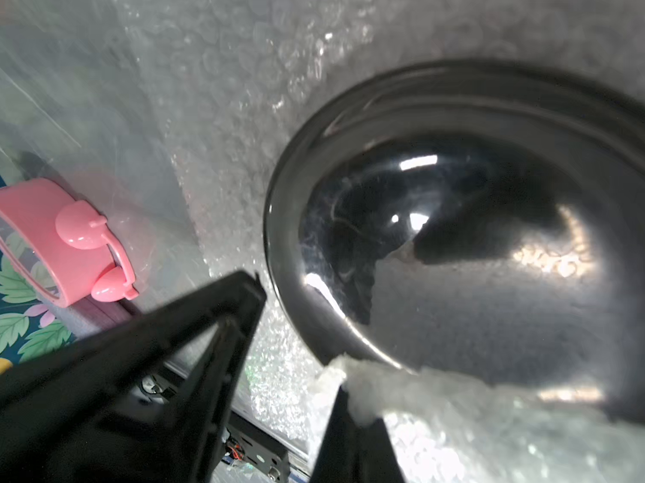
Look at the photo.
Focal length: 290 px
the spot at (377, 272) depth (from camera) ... 12 cm
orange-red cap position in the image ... not in this picture
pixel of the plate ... (502, 251)
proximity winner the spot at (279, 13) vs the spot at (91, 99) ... the spot at (279, 13)
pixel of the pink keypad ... not in the image
